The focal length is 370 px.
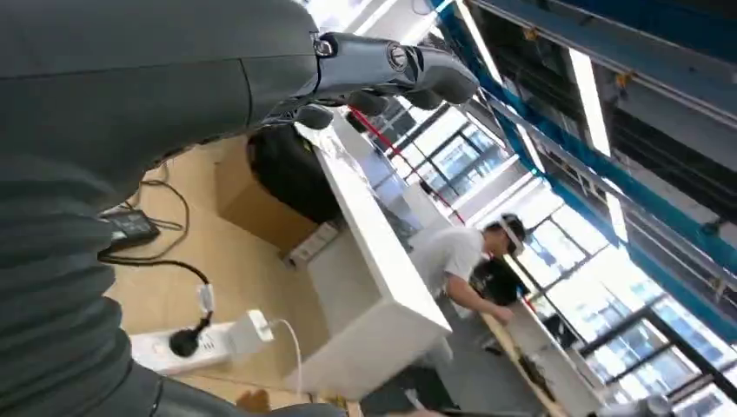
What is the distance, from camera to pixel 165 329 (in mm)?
492

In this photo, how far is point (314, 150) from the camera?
80.8 centimetres

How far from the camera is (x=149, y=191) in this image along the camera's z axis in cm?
63.9

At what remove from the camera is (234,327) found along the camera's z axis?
1.748ft
